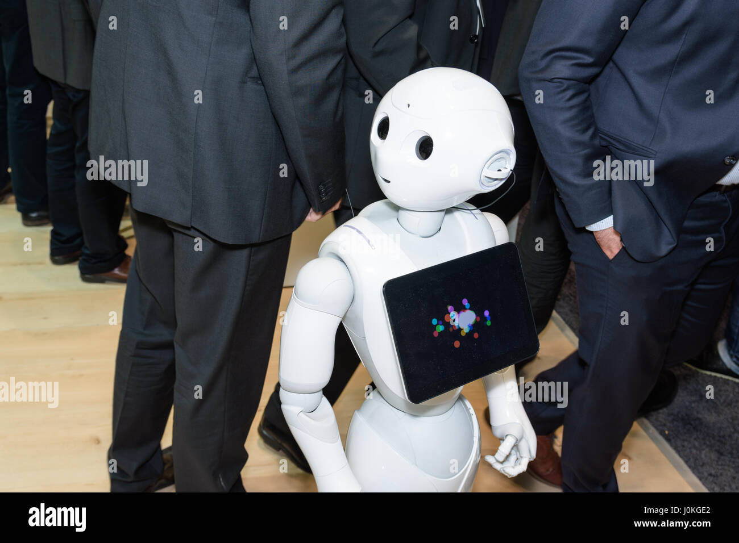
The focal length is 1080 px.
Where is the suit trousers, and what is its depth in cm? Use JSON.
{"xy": [192, 355], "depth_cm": 208.9}
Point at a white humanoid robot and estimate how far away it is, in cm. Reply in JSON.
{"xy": [386, 245], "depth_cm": 170.3}
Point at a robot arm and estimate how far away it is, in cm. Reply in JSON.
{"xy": [507, 405], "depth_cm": 186.3}
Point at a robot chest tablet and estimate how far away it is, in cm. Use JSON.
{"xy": [460, 321], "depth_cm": 168.2}
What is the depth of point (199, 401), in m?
2.104
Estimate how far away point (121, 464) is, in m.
2.295
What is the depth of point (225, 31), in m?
1.821
